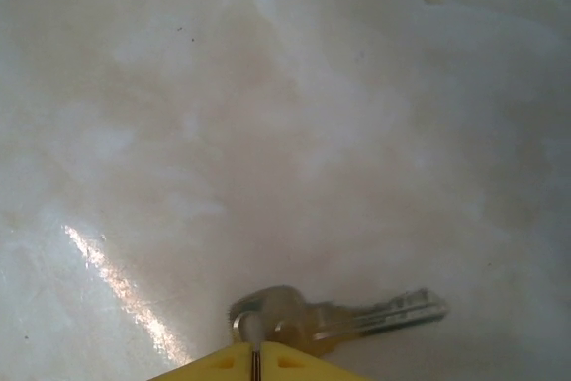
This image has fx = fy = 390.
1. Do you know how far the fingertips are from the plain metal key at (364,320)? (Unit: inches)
approximately 1.1 inches
